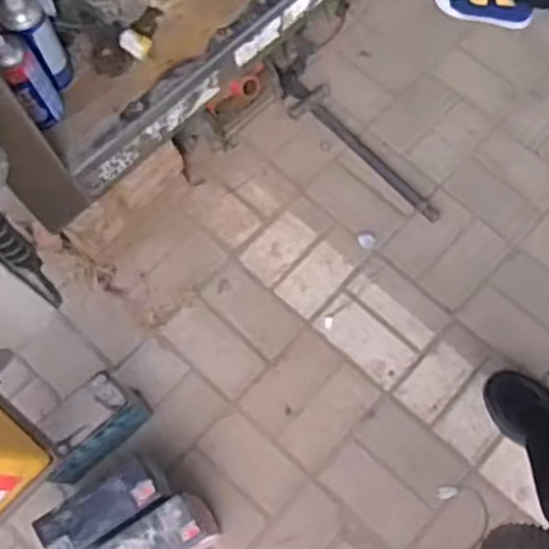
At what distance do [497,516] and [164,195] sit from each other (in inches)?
33.95

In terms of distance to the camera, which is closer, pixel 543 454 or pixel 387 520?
pixel 543 454

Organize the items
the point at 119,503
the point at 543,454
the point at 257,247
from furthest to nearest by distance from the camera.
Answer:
the point at 257,247 → the point at 119,503 → the point at 543,454

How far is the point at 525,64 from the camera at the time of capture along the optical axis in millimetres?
1512

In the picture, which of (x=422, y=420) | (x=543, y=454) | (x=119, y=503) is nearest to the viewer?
(x=543, y=454)

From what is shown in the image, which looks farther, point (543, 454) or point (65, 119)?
point (65, 119)

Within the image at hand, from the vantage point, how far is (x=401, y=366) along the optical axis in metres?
1.329

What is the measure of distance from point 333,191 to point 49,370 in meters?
0.619

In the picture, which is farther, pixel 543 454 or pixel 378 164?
pixel 378 164

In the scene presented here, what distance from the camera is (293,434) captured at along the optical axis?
1317mm

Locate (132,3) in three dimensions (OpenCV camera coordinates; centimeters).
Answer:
(-23.5, -45.9, 128.0)

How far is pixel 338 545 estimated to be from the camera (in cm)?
124.8

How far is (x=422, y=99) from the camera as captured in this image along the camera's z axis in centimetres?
150.0

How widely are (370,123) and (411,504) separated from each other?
0.747 m

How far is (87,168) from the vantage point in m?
1.216

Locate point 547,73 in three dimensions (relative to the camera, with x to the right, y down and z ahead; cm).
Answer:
(58.1, -42.9, 150.4)

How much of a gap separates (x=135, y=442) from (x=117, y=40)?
67.8cm

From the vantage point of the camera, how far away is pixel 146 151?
1282 mm

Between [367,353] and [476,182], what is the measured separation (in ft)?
1.365

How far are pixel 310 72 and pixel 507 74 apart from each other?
0.419 m

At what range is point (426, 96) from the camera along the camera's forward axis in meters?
1.500

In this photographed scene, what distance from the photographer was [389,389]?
131.9 centimetres

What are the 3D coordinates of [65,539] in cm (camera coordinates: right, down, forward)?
(-29.9, 38.7, 113.5)
